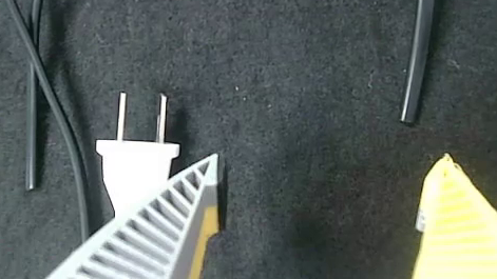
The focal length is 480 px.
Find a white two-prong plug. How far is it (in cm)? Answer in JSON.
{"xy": [135, 165], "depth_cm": 14.3}
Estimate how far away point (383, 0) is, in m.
0.15
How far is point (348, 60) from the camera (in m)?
0.15
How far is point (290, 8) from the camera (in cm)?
15.7
